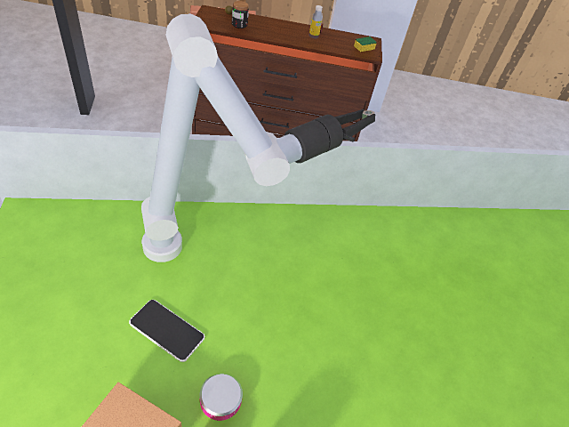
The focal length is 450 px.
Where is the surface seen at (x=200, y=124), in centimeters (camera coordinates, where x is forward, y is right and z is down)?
(242.5, -45.0, -47.9)

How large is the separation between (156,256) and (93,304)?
0.17m

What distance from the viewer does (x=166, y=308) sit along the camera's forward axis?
1037 millimetres

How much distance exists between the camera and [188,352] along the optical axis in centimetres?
97.2

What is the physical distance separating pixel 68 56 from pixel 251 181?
188.5 centimetres

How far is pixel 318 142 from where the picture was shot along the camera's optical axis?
92.6 centimetres

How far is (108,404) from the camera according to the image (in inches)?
32.05

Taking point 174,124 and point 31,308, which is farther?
point 31,308

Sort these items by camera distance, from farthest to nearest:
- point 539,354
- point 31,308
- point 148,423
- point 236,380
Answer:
point 539,354
point 31,308
point 236,380
point 148,423

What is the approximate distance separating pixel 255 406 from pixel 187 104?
2.014 ft

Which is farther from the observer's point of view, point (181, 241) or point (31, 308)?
point (181, 241)

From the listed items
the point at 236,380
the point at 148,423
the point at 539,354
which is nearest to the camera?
the point at 148,423

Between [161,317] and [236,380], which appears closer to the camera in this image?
[236,380]

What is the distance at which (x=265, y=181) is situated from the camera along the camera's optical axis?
0.89 m

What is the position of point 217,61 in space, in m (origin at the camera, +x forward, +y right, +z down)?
(0.786, -0.117, -0.263)

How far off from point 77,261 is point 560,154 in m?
1.32

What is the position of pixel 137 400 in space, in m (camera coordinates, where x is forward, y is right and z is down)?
(0.824, -0.268, 0.341)

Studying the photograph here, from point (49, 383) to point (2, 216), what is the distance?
48.9 centimetres

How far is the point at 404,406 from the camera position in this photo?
0.96 m

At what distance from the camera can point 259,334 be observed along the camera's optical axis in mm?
1030

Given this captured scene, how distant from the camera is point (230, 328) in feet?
3.38

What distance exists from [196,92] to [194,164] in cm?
36.1

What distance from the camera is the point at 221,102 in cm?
81.0
